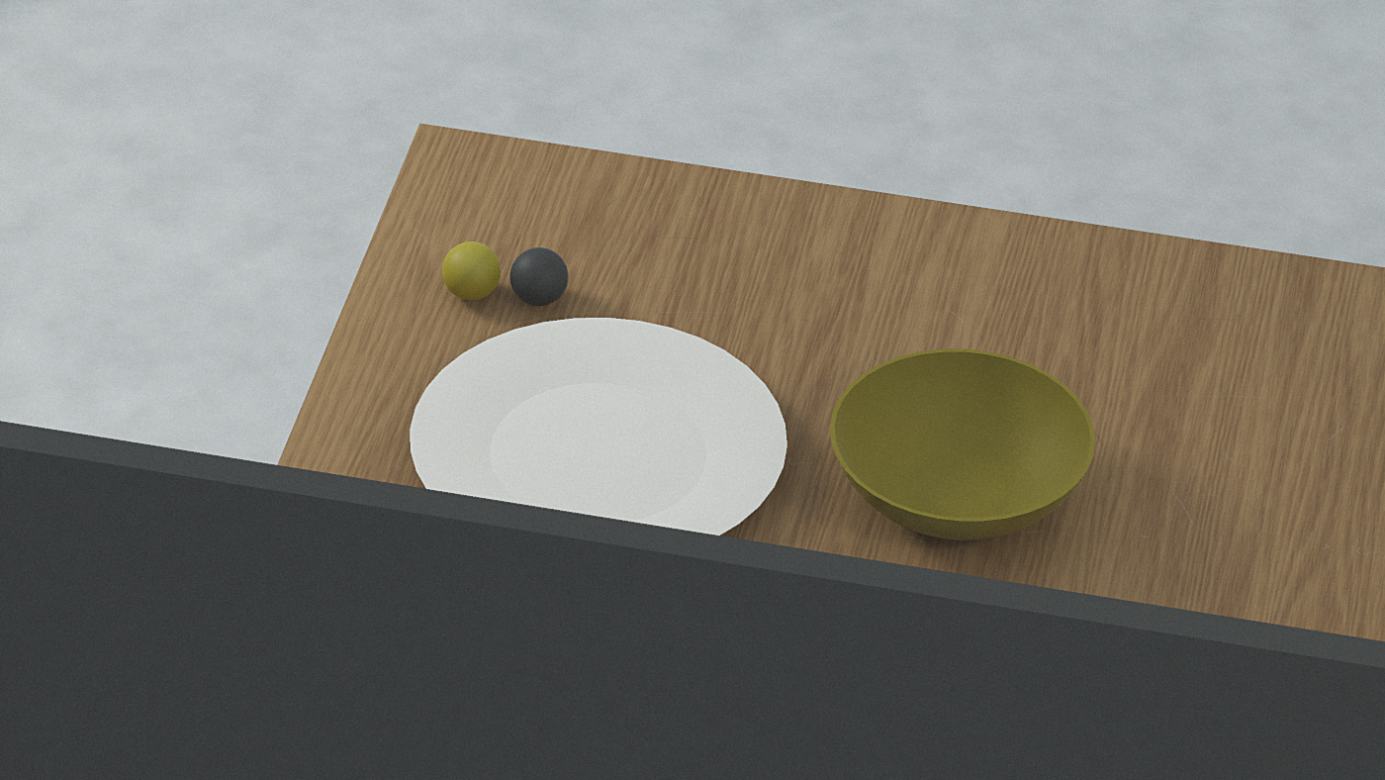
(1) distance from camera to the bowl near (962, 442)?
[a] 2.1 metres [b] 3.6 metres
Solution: [b]
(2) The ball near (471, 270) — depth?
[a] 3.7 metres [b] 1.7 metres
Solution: [a]
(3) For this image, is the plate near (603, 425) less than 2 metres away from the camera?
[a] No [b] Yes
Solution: [a]
